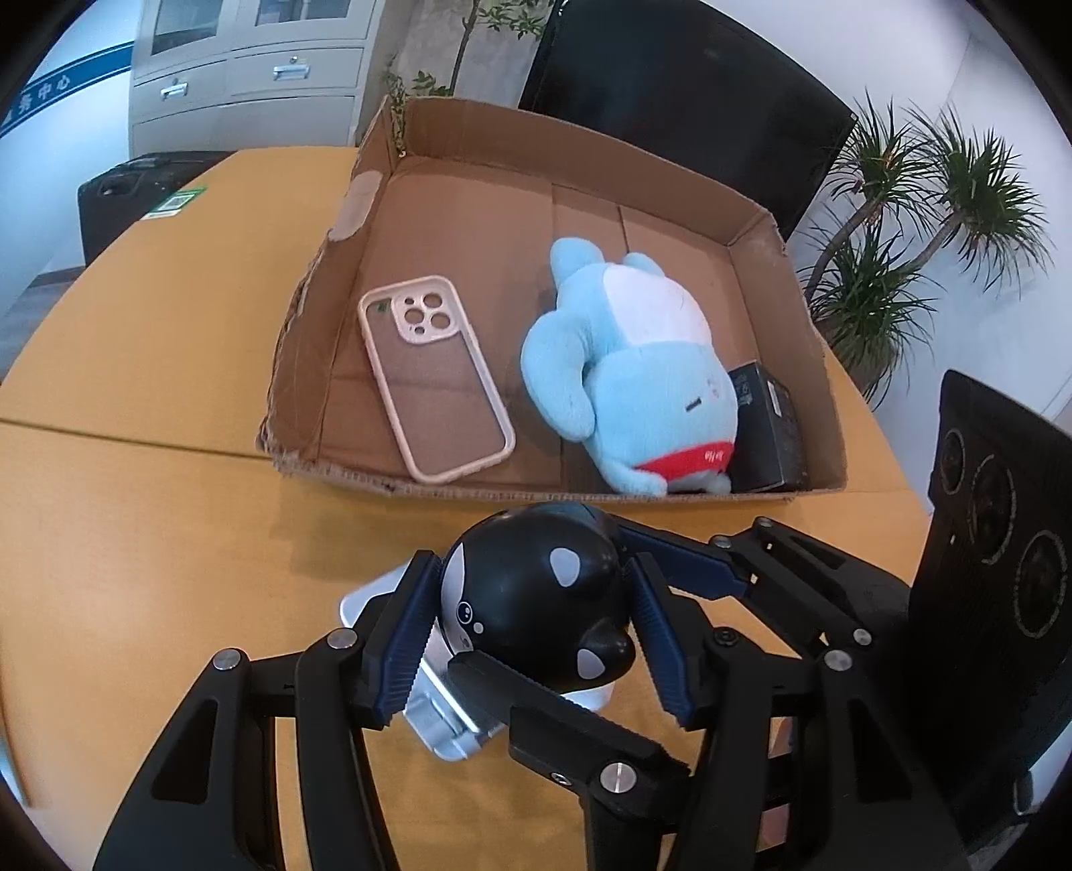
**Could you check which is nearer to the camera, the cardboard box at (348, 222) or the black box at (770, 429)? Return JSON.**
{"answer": "cardboard box"}

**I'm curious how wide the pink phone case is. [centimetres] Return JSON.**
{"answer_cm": 7.8}

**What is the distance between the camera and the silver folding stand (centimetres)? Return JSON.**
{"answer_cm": 16.8}

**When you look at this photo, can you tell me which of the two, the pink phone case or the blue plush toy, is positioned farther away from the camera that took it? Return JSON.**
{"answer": "pink phone case"}

